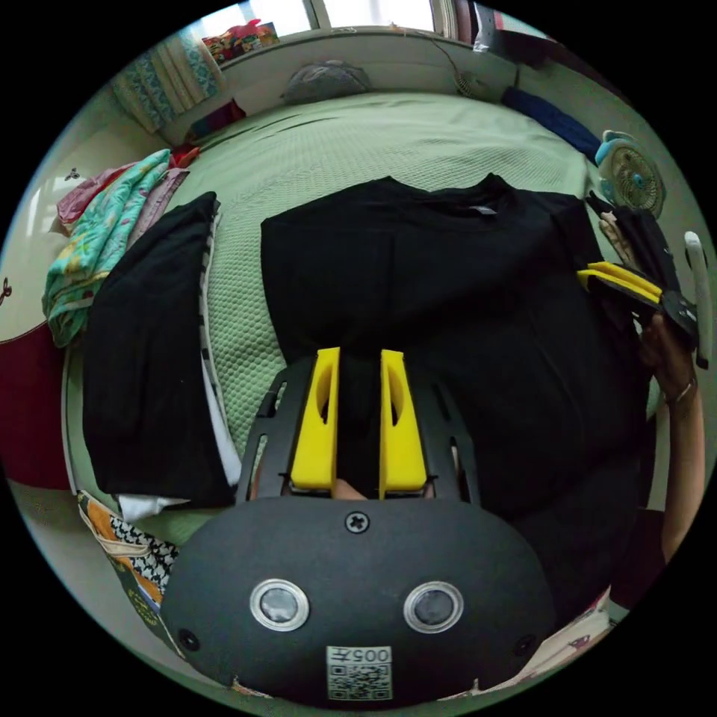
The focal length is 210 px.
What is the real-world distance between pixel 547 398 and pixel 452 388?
3.97 inches

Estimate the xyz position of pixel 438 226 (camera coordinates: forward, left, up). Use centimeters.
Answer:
(19.0, -8.2, 15.0)

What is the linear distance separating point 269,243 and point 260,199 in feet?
0.45

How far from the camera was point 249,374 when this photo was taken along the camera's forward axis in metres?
0.18

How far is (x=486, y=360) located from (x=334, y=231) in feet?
0.64

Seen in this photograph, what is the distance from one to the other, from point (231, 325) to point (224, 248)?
126 millimetres

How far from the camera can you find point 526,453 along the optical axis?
145 millimetres

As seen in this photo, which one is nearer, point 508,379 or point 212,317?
point 508,379

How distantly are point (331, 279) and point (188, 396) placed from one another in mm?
172

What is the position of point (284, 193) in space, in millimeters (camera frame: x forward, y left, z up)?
(228, 113, 246)

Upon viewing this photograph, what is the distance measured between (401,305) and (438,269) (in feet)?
0.18

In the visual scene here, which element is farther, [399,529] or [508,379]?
[508,379]

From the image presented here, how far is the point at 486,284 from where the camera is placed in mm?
170

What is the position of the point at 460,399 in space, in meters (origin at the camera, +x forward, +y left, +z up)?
(0.161, -0.080, -0.028)

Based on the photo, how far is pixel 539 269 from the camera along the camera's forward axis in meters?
0.17

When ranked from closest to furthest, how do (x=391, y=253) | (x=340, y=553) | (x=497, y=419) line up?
(x=340, y=553) → (x=497, y=419) → (x=391, y=253)

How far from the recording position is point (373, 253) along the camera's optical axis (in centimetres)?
18.6

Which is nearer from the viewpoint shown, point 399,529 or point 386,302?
point 399,529

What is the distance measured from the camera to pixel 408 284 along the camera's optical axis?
0.18m

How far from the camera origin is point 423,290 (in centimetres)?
17.5

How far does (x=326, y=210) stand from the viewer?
0.653 ft

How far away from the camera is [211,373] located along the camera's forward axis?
0.561 ft

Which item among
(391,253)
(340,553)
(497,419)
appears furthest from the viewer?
(391,253)
